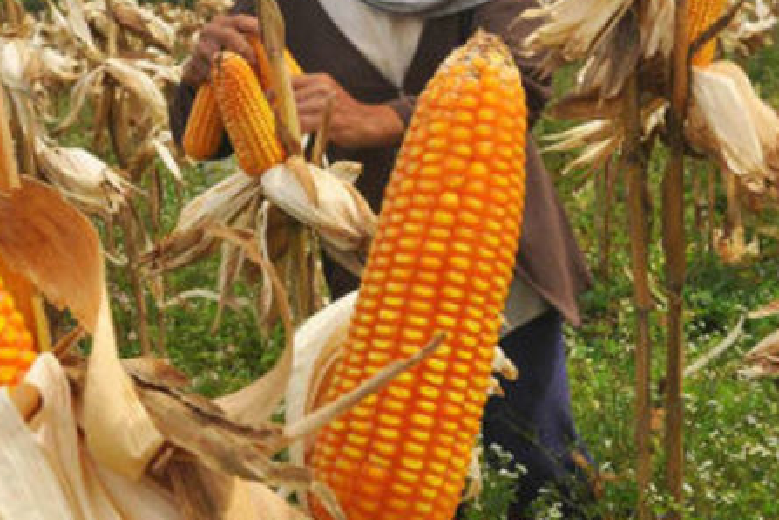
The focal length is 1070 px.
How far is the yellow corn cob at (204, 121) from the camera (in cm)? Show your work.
Edge pixels: (210, 82), (188, 159)
True size ~ 20.9 cm
Apparent size = sqrt((210 - 188)**2 + (159 - 82)**2) = 80 px
Depth = focal length * true size / apparent size = 1070 * 20.9 / 80 = 279.5 cm
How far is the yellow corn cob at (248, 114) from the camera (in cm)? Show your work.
Edge pixels: (221, 54), (268, 170)
True size ~ 28.8 cm
Apparent size = sqrt((268 - 221)**2 + (170 - 54)**2) = 125 px
Depth = focal length * true size / apparent size = 1070 * 28.8 / 125 = 246.5 cm
